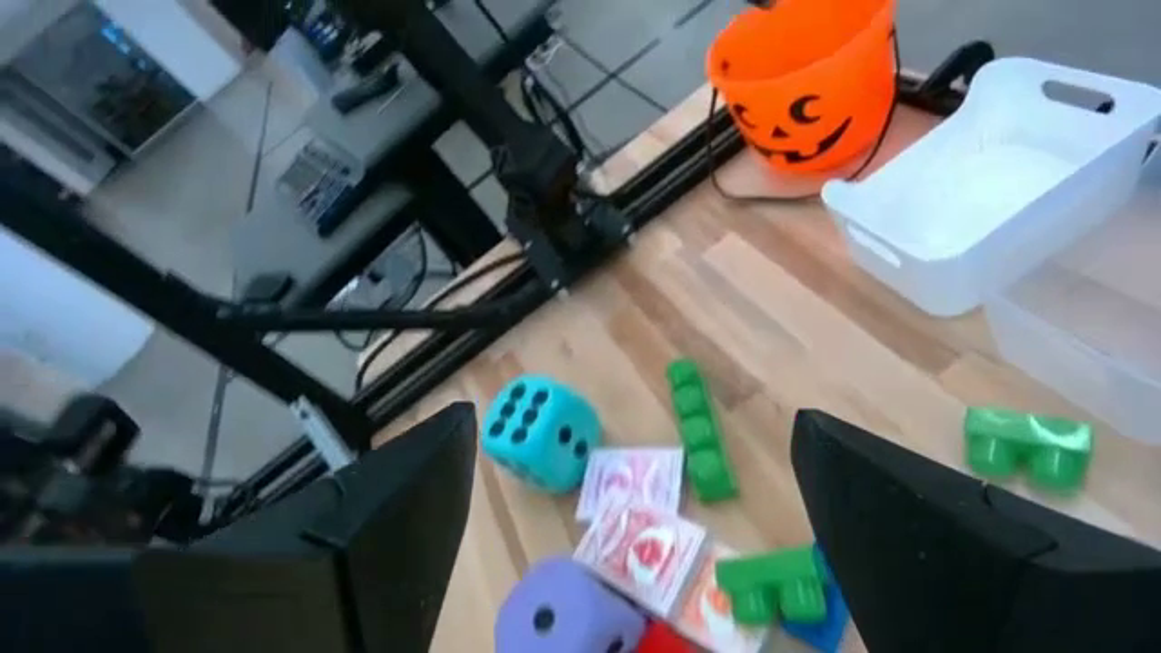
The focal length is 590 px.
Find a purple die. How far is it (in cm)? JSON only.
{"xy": [566, 615], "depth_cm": 38.8}
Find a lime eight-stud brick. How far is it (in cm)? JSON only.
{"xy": [708, 461], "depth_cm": 45.6}
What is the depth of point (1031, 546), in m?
0.059
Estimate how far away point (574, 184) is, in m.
0.680
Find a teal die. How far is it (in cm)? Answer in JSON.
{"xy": [541, 427], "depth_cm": 50.1}
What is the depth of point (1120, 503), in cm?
34.4
